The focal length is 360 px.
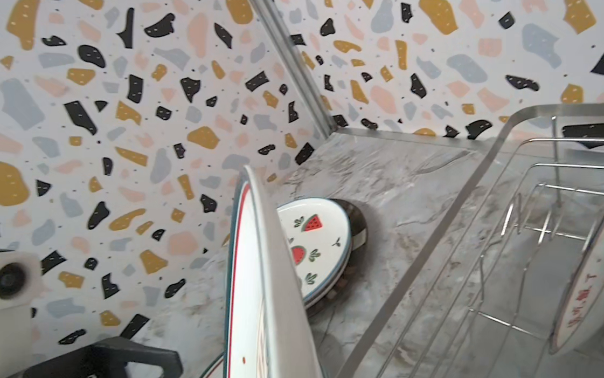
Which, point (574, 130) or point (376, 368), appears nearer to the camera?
point (376, 368)

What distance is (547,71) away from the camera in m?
0.441

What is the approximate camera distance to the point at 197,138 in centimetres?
74.3

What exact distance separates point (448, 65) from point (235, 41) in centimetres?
42.2

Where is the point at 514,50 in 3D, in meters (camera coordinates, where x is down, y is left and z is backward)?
(-0.163, -0.271, -0.456)

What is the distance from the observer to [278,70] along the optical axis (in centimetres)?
80.9

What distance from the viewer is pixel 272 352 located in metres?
0.070

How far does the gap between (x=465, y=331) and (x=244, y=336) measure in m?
0.269

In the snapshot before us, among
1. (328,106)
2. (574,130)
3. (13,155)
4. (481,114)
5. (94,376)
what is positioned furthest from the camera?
(328,106)

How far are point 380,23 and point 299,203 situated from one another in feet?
0.980

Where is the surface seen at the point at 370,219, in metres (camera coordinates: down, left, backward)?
(0.044, -0.106, -0.551)

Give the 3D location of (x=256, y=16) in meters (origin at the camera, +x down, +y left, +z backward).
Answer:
(-0.328, 0.092, -0.761)

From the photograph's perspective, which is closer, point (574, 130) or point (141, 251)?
point (574, 130)

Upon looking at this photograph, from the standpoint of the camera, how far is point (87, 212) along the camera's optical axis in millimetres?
663

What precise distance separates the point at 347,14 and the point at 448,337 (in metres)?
0.500

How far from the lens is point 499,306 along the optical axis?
0.356 m

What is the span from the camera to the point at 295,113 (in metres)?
0.847

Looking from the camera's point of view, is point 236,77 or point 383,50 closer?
point 383,50

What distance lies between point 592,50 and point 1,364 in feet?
1.939

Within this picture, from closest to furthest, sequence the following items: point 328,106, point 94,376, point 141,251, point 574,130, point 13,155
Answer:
point 94,376
point 574,130
point 13,155
point 141,251
point 328,106

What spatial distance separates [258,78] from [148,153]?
0.267 metres

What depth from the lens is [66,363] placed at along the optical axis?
0.248 metres

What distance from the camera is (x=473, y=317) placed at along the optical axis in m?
0.359
